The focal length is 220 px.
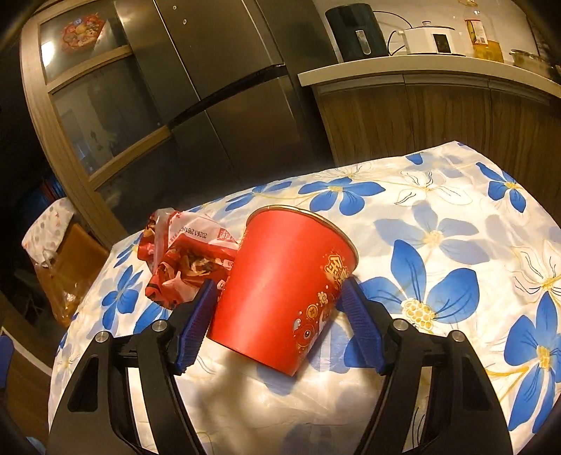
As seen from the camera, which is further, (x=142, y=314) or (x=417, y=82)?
(x=417, y=82)

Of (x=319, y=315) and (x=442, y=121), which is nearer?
(x=319, y=315)

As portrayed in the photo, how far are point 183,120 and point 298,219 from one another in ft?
3.257

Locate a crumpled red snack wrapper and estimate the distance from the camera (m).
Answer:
[186, 259], 0.141 m

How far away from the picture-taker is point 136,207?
93.2 centimetres

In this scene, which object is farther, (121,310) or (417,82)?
(417,82)

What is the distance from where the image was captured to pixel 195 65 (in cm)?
59.1

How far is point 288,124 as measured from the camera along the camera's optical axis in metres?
0.640

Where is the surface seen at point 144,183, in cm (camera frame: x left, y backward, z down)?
(69.8, -95.0, -23.8)

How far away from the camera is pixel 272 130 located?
26.86 inches

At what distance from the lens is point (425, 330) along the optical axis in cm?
9.5

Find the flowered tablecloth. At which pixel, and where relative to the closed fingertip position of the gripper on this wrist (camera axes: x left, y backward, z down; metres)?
(438, 217), offset (-0.148, -0.033, -0.047)

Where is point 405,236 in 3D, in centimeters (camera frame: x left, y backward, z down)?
(-10.3, -15.6, 0.6)

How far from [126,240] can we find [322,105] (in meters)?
0.714

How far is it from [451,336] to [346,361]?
62 mm

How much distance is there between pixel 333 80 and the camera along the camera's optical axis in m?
0.563

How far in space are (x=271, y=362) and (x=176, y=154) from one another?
1.225m

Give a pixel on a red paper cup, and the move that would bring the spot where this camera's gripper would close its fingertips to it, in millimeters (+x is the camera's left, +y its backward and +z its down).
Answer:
(281,291), offset (0, 32, -8)

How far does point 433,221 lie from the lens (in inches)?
6.31

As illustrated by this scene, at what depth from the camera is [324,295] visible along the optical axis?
4.15 inches
